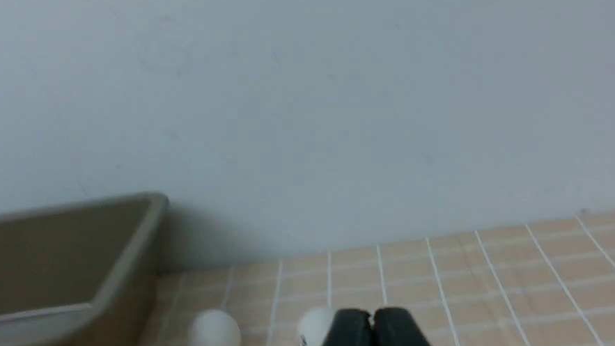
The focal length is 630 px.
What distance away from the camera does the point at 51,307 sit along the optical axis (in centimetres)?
61.2

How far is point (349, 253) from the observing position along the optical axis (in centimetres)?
60.3

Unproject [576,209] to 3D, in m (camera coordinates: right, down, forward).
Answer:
(0.257, 0.035, 0.589)

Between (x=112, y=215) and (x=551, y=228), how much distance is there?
0.408 meters

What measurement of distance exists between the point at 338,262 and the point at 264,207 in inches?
3.49

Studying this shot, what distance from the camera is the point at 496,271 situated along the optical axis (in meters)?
0.528

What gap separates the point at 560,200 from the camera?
58.8 cm

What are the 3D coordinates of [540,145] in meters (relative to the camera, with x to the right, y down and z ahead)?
(0.214, -0.025, 0.571)

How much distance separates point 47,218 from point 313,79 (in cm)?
27.5

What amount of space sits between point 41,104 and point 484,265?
419 mm

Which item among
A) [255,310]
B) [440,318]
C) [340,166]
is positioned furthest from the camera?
[340,166]

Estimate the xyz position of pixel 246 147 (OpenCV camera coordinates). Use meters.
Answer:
(-0.056, -0.023, 0.590)

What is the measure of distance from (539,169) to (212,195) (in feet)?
1.014

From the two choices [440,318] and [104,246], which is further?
[104,246]

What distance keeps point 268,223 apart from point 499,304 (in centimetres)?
23.6

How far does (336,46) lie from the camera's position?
1.798 feet

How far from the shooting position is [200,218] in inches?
24.34

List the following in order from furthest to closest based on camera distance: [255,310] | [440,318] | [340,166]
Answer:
[340,166] → [255,310] → [440,318]

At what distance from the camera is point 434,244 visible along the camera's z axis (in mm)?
590

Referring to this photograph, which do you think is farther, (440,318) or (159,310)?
(159,310)

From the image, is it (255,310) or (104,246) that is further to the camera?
(104,246)

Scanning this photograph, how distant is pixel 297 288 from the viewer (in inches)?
22.16

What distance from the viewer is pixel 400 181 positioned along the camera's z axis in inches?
23.28
